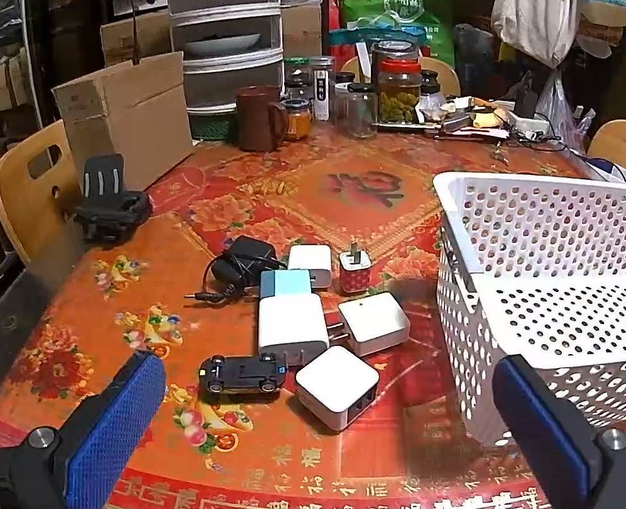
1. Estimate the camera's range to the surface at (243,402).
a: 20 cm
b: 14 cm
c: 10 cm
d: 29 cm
d
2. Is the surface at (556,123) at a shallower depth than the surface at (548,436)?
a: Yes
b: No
b
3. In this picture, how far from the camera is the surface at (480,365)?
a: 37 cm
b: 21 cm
b
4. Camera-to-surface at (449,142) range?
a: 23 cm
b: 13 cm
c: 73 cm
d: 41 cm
c
